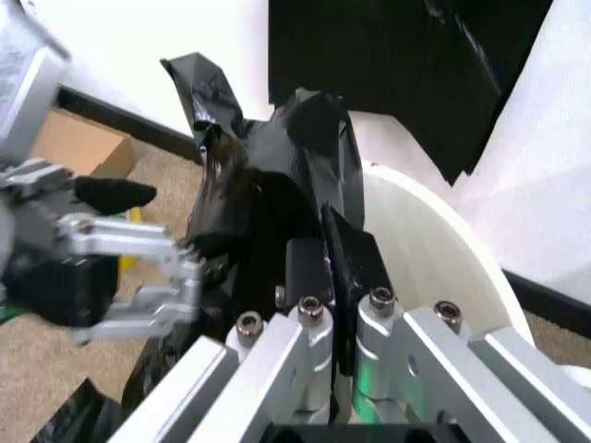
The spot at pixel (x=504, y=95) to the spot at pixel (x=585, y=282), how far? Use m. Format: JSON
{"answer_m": 0.356}
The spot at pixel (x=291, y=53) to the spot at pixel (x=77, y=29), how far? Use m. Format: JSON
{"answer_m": 0.510}
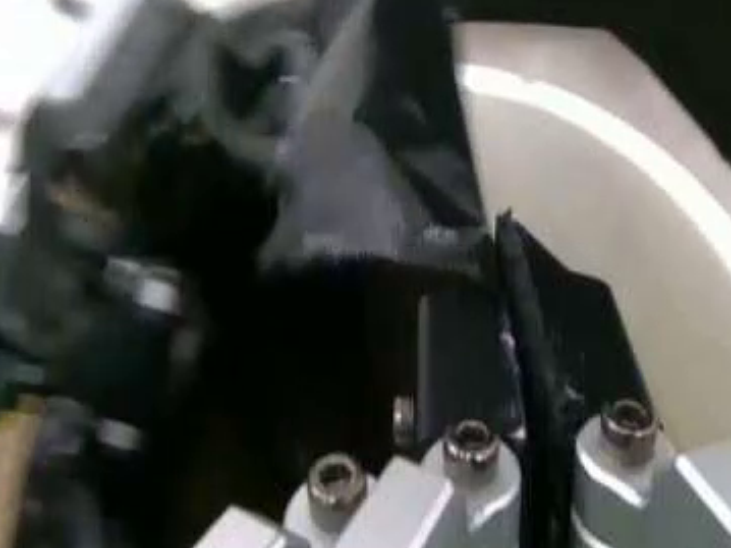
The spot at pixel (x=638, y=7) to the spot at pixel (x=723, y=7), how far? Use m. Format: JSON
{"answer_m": 0.058}
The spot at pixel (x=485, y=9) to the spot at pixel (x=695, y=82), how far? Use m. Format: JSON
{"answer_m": 0.137}
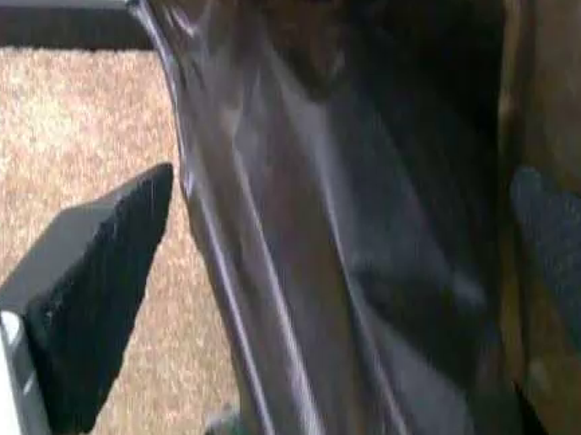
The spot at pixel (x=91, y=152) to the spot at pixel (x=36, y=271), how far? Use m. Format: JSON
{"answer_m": 0.389}
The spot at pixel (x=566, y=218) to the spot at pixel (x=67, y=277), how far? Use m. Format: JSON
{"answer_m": 0.107}
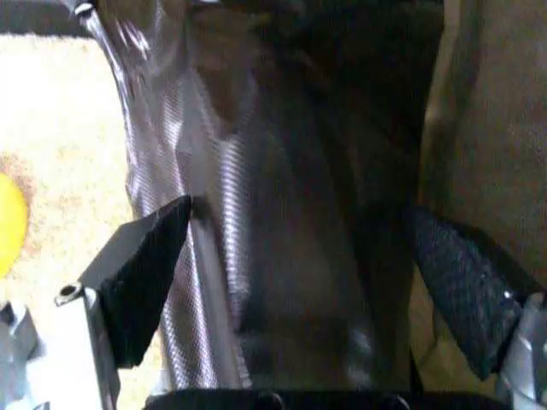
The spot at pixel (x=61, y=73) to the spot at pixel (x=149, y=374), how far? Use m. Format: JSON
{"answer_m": 0.323}
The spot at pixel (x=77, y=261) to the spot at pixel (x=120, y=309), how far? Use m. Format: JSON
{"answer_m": 0.318}
